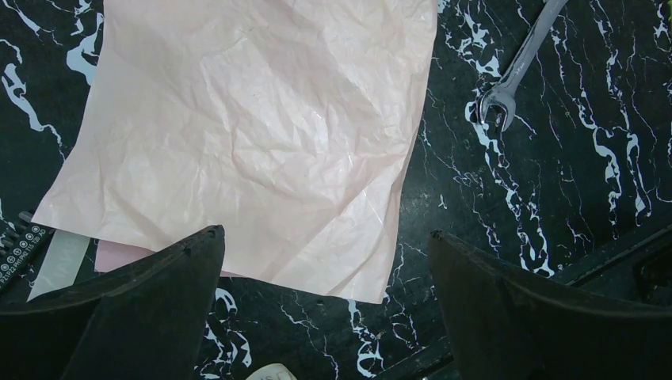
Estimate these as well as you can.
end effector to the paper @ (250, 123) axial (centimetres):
13.1
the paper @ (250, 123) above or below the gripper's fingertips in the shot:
above
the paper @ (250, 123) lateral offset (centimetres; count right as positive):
-5.9
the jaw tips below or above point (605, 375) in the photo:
above
